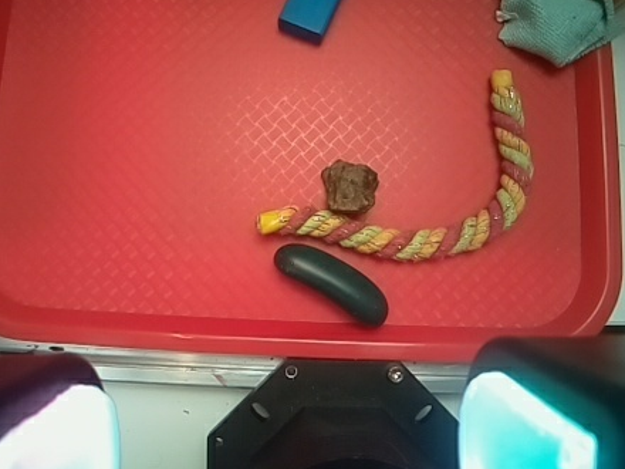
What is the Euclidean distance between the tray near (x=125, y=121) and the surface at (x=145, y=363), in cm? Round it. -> 15 cm.
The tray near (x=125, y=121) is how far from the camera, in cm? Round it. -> 29 cm.
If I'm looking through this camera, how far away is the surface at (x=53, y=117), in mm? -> 284 mm.
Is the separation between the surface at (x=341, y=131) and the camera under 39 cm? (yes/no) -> Yes.
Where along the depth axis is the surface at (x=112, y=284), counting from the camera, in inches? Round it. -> 11 in.
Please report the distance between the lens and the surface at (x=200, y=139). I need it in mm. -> 290 mm.
